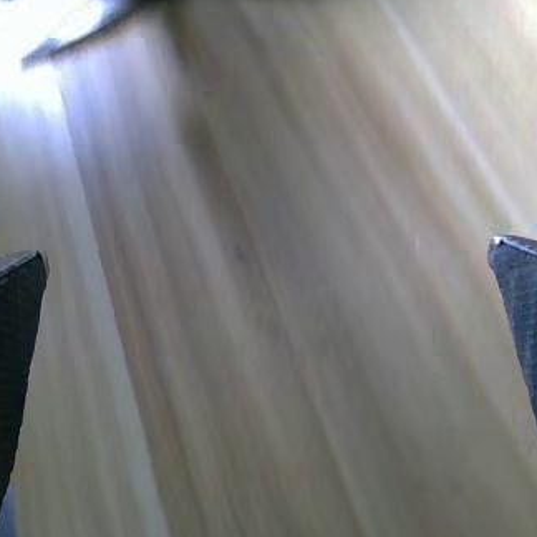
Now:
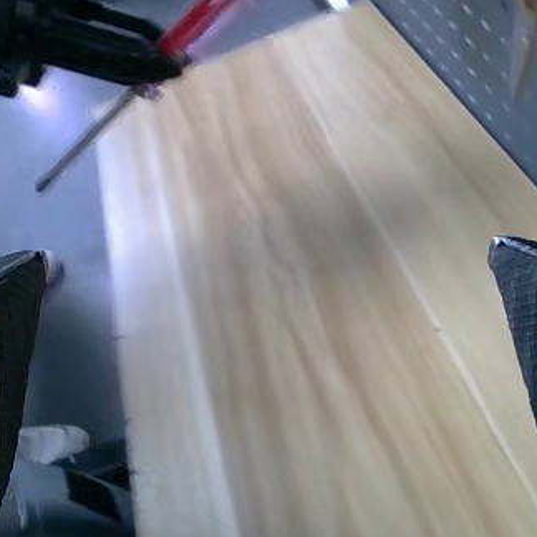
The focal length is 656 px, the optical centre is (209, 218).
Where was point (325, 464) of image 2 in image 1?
[163, 36]
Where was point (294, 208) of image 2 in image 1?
out of view
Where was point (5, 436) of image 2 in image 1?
on the gripper
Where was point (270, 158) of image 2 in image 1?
out of view
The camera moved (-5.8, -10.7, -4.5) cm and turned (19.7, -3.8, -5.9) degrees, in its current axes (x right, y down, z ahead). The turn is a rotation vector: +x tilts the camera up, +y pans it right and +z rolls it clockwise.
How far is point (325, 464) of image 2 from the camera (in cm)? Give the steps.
In image 1: (163, 36)
Lens distortion: small
Without the rotation = (163, 36) rotated by (-19.7, 3.8, 5.9) degrees = (215, 265)
Parallax in y = 265 − 464 = -199 px
Pixels from centre = 265 − 218 = 47 px
Depth = (focal length × move down − pixels from centre × move ahead) / parallax = (656 × (-10.7) − 47 × (-4.5)) / (-199) = (-7019.2 − (-211.5)) / (-199) = -6807.7 / (-199) = 34.2 cm
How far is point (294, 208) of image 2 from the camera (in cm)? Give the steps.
In image 1: out of view, so can't triangulate
Depth ≈ 47.0 cm
